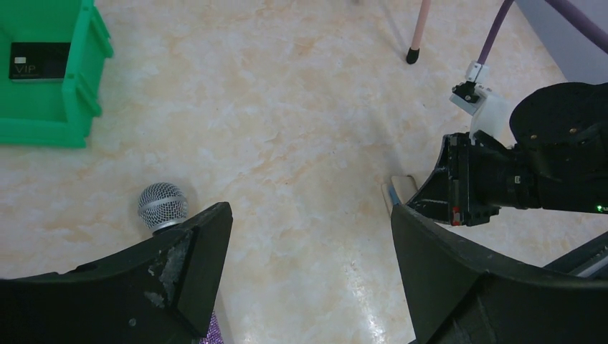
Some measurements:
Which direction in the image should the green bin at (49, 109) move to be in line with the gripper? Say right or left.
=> Right.
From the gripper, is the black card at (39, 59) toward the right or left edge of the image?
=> Left.
